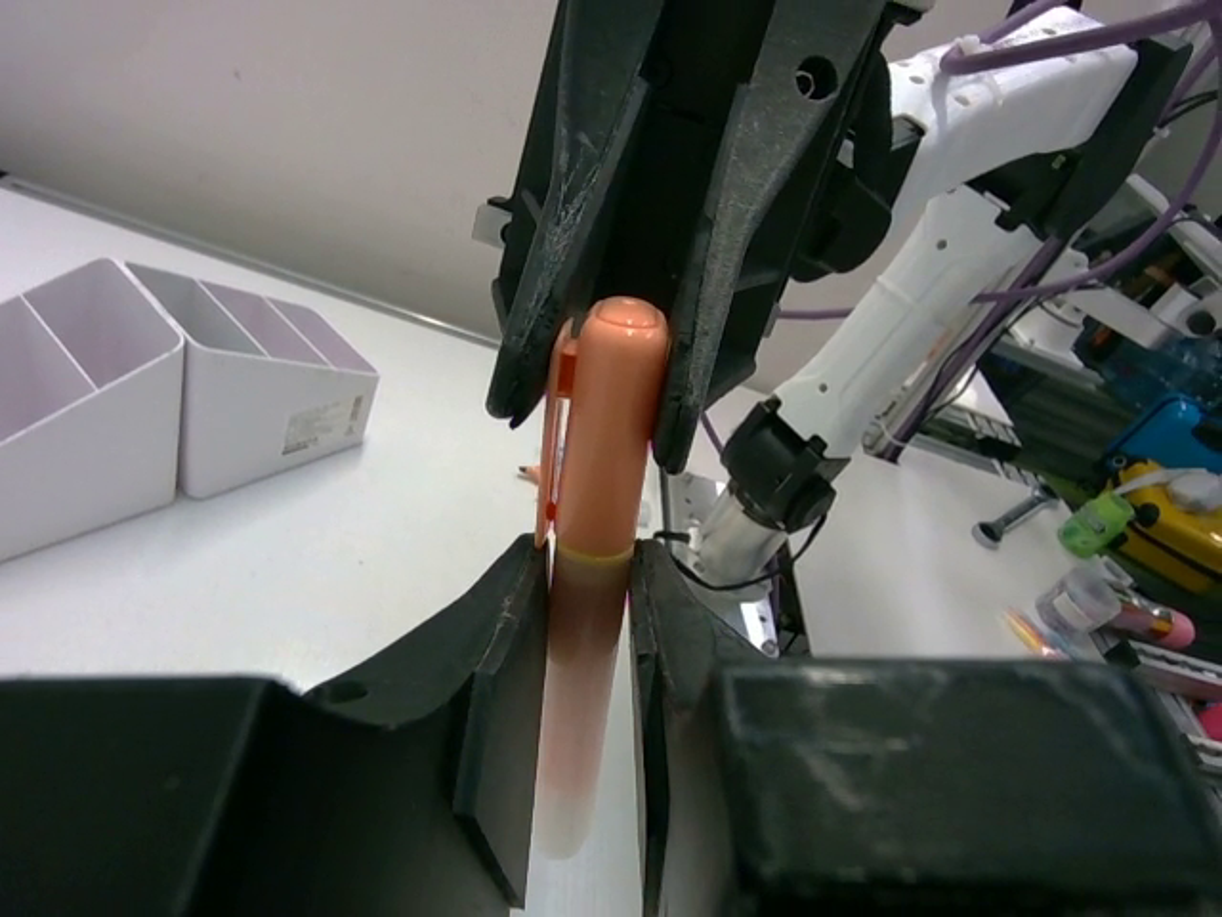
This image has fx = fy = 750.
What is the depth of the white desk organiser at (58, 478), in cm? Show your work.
Physical size ≈ 16.0 cm
Opposite edges: (91, 262), (91, 528)
Size in pixels = 528 − 262 = 266 px
Distance = focal length × physical size ÷ size in pixels = 750 × 16.0 ÷ 266 = 45.1 cm
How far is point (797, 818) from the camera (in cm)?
3.0
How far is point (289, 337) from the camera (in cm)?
53.3
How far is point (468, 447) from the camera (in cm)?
65.0
